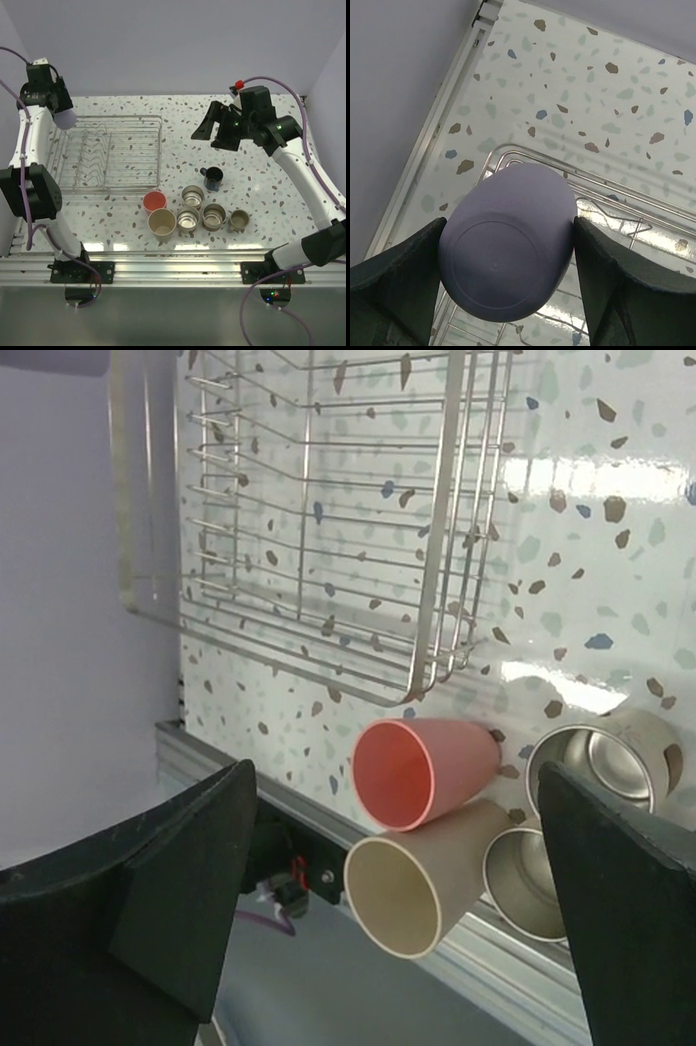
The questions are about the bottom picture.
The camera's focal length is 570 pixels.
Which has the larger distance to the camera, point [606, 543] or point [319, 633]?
point [319, 633]
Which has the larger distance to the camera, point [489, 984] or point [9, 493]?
point [9, 493]
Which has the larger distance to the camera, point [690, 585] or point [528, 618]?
point [528, 618]
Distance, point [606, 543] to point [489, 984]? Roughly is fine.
approx. 388 millimetres
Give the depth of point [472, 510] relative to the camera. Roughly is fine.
approx. 433 millimetres
